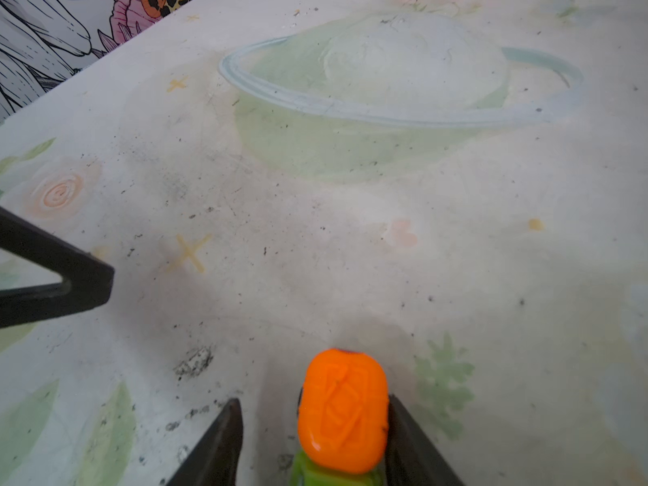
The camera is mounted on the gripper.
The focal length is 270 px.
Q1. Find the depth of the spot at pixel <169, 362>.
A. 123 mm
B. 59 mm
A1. A. 123 mm

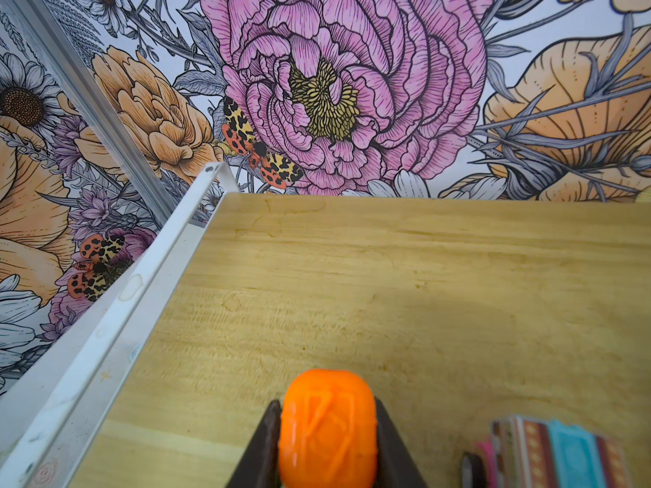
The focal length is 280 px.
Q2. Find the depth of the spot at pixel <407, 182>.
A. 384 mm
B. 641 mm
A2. A. 384 mm

